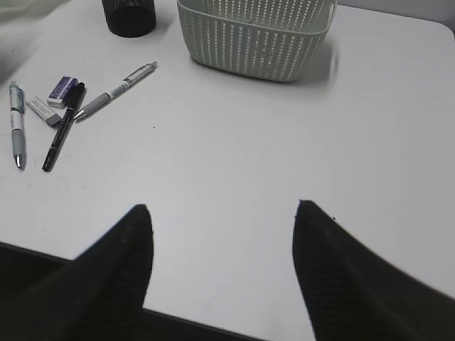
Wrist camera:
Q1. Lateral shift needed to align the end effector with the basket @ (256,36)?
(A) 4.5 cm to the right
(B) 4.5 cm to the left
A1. A

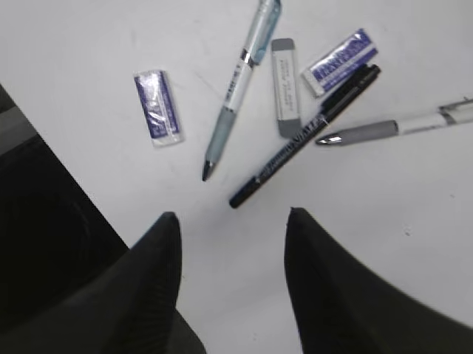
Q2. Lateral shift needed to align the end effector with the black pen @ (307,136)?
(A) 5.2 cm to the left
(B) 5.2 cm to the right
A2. B

